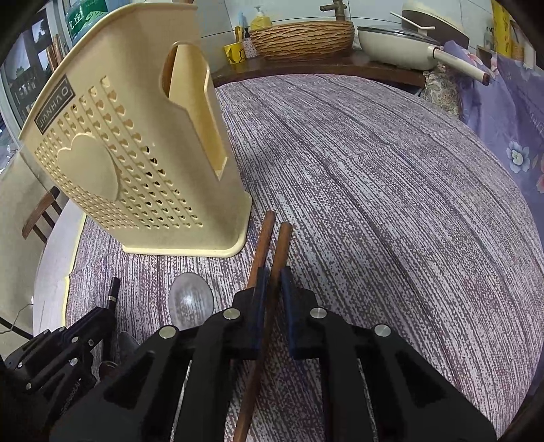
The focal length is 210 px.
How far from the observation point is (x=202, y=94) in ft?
0.302

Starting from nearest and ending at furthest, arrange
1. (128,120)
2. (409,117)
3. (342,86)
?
(128,120) < (409,117) < (342,86)

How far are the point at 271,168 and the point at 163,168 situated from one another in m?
0.127

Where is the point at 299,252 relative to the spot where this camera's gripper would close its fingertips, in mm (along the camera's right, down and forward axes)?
(17, -15, 9)

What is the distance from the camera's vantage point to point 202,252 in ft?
0.481

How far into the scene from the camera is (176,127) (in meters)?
0.074

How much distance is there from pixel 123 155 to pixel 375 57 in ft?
2.311

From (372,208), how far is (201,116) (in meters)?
0.134

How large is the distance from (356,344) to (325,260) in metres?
0.071

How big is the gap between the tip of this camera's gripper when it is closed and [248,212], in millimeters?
58

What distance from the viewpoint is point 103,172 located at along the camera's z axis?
0.267 feet

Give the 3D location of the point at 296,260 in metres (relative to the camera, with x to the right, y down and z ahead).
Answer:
(0.016, 0.027, 0.135)

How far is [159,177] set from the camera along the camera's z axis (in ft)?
0.288

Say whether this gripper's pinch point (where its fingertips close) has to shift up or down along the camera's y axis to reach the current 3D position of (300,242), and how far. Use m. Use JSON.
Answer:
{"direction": "up", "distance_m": 0.021}

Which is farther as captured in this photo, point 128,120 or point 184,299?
point 184,299

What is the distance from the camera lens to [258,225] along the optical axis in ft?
0.519

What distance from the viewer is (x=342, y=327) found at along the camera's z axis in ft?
0.219

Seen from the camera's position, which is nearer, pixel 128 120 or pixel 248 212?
pixel 128 120

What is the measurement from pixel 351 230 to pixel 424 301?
0.072 metres

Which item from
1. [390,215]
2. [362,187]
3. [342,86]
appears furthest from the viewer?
[342,86]

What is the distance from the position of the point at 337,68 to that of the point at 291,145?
0.459 metres

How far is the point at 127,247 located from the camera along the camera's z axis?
0.541 ft

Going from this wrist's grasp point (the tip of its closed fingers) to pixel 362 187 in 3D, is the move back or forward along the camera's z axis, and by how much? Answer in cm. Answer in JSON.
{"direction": "forward", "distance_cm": 3.4}

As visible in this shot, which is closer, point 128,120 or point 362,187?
point 128,120

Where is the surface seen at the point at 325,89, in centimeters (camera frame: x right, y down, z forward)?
(9.6, -23.5, 31.6)

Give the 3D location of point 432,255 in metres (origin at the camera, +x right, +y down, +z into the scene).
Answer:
(0.113, 0.025, 0.114)

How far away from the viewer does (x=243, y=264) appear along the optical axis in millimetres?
140
